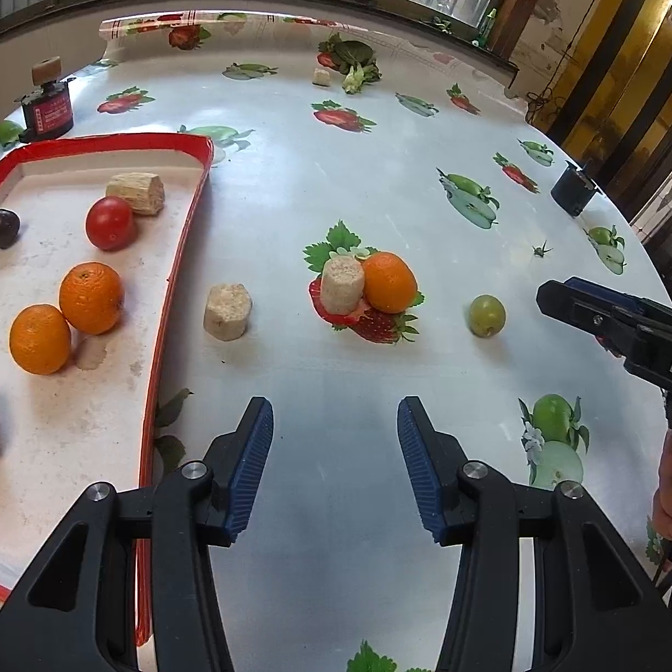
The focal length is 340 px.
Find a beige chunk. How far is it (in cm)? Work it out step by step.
Location: (227, 311)
Edges: (222, 340), (232, 284)
Apparent size = √((232 − 222)² + (340 − 284)²) = 57 px
Actual size ≈ 2.8 cm
Depth = focal length × actual size ÷ apparent size = 340 × 2.8 ÷ 57 = 16.7 cm
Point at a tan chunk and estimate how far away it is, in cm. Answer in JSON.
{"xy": [142, 192], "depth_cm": 17.5}
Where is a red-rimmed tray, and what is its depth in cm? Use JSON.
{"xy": [59, 182], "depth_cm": 19.2}
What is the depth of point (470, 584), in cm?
4.3
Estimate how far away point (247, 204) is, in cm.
22.5
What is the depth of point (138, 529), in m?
0.062
